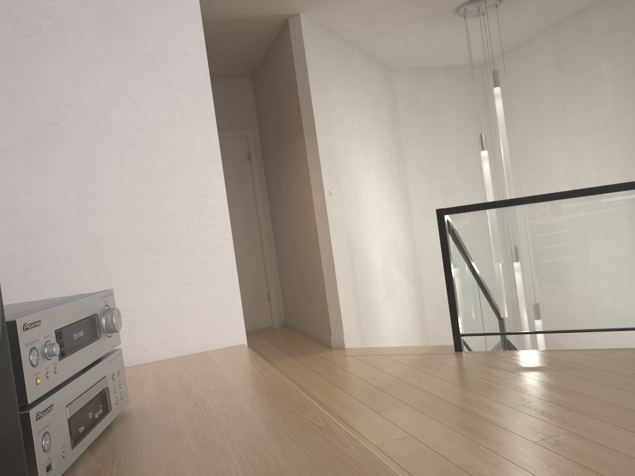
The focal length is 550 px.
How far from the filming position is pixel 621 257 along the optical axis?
3.35 metres

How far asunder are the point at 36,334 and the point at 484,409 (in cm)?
248

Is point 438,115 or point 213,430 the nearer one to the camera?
point 213,430

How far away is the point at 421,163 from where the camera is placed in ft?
21.2

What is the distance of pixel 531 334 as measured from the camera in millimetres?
6575

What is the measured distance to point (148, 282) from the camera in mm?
1118

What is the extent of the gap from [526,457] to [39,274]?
1.86 m

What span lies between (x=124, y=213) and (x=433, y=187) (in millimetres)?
5717

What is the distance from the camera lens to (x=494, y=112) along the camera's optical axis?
6660 mm

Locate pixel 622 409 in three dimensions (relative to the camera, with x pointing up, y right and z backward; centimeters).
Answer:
(-76, 135, -243)

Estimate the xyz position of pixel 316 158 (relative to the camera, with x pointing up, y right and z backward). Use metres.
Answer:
(0.64, -0.01, -4.41)

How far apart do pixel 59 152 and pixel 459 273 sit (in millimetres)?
3129

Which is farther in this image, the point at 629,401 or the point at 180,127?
the point at 629,401

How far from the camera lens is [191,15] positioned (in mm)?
1160

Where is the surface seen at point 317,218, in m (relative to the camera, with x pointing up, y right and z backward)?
(0.16, 0.00, -4.45)

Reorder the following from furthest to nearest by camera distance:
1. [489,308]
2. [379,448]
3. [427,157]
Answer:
[427,157]
[489,308]
[379,448]

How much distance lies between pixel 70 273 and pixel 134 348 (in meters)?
0.19

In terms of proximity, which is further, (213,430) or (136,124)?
(136,124)

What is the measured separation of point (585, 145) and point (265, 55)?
3253 millimetres

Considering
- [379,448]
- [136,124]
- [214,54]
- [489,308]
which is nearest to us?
[136,124]

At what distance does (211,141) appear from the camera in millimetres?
1166

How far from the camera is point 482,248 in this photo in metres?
3.72

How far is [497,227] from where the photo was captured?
3660mm
